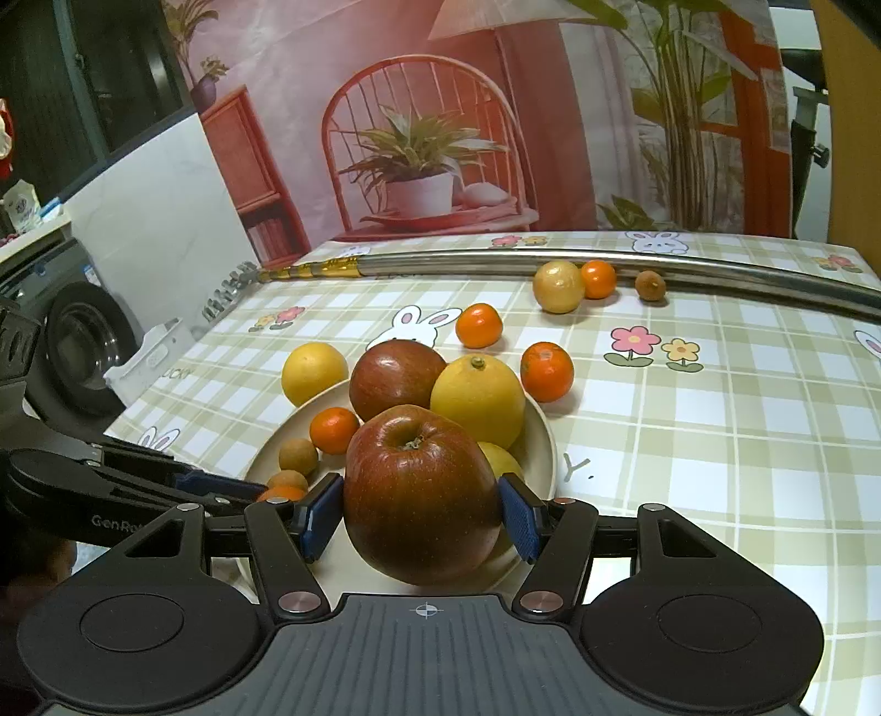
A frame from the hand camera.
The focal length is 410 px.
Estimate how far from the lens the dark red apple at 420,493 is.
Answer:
Looks like 11.4 cm.
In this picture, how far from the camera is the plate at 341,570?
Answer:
20.5 cm or so.
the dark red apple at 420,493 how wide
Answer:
My estimate is 4.9 cm.
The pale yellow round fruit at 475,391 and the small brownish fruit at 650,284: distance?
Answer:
21.5 cm or so.
